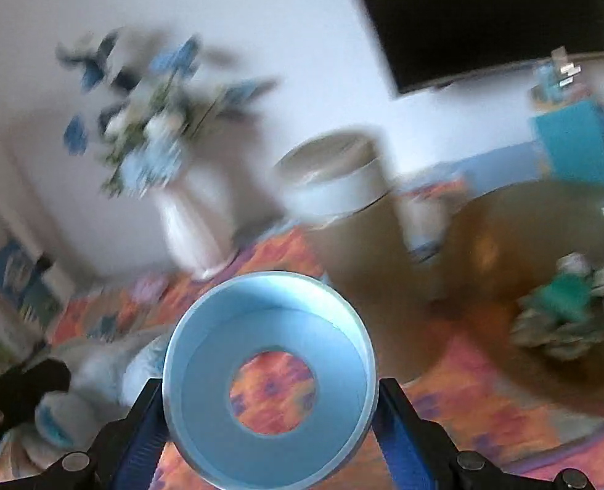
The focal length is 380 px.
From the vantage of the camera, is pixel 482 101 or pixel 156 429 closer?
pixel 156 429

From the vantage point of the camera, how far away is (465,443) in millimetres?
234

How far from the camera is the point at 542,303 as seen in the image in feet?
0.88

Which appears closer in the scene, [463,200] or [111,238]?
[463,200]

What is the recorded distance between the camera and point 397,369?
0.944 ft

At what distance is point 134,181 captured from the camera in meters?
0.48

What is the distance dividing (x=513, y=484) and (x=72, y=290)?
0.80m

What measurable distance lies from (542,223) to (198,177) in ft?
1.68

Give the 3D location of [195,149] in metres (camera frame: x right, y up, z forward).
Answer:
(-0.169, 0.158, 0.587)

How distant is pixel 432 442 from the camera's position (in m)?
0.08

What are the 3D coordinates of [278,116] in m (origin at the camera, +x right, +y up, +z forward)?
(-0.033, 0.200, 0.564)

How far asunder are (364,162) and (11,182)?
0.69 meters

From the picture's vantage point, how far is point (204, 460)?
0.297 ft

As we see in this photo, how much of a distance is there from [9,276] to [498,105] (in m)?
0.94

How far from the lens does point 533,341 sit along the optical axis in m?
0.27

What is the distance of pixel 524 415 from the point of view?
0.23 m

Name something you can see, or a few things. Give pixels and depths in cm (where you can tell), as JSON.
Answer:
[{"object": "gold cylinder", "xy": [342, 215], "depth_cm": 21.6}, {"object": "teal cloth", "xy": [566, 294], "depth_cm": 25.8}, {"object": "plush toy", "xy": [114, 361]}, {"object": "light blue ring-shaped tub", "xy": [266, 386]}]

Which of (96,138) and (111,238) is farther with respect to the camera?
(111,238)
